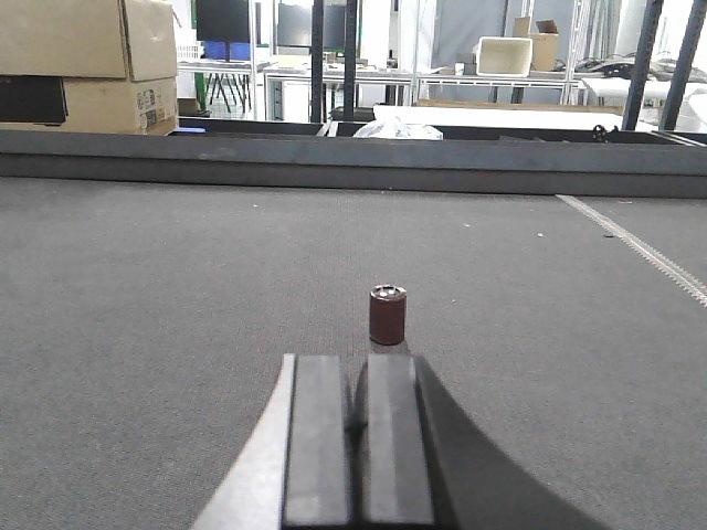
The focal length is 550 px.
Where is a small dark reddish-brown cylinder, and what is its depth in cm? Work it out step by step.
Location: (388, 314)
Endpoints: (387, 285), (387, 345)
Apparent size = 345 − 285 = 60 px
Real size ≈ 5.1 cm
Depth = focal length × real size ÷ apparent size = 550 × 5.1 ÷ 60 = 46.8 cm
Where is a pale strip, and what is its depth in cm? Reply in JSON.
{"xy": [653, 255], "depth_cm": 67.2}
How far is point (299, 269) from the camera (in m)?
0.587
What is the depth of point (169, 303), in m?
0.505
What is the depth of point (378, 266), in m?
0.605
